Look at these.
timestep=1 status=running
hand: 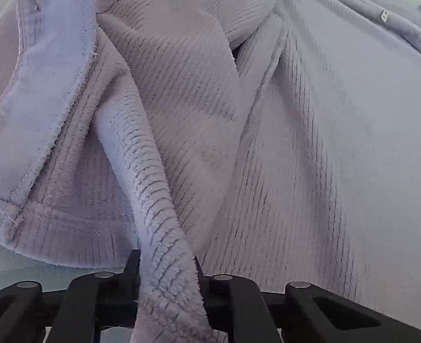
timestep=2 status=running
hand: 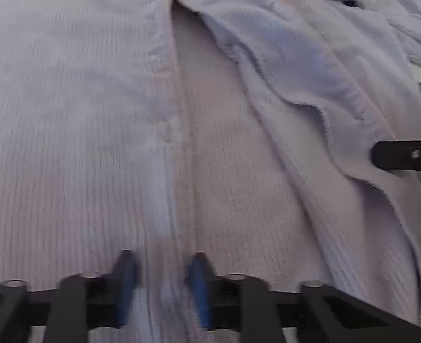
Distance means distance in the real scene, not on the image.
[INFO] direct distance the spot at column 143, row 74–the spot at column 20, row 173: 4.0 inches
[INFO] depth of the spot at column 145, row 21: 10.0 inches
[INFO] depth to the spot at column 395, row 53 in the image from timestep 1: 16.4 inches
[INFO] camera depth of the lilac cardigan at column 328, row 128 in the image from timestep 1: 10.3 inches
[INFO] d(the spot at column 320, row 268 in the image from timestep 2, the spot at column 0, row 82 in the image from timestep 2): 9.0 inches
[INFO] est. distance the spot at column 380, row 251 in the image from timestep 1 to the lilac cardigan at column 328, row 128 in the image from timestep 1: 3.9 inches
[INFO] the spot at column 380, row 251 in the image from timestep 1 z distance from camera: 8.3 inches
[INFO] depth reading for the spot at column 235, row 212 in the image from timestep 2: 7.4 inches
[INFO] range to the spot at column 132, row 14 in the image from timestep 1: 8.7 inches
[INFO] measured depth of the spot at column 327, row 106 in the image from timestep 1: 10.9 inches
